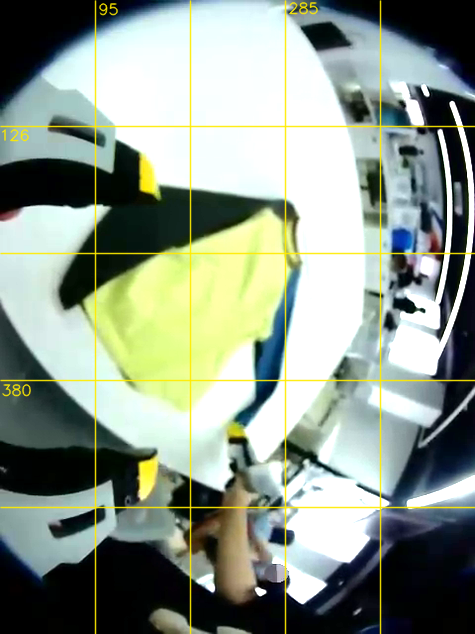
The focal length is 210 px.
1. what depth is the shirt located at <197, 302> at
Maybe 32 cm.
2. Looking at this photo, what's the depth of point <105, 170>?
It's 6 cm away.
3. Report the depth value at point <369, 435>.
Point <369, 435> sits about 382 cm away.
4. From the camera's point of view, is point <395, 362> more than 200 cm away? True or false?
true
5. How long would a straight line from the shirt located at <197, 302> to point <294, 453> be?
~99 cm
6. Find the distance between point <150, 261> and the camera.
Around 23 cm.
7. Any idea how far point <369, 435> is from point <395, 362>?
218 cm
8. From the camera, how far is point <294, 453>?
93 cm, roughly.
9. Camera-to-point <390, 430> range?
Close to 368 cm.
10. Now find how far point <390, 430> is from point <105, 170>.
Estimated: 573 cm.
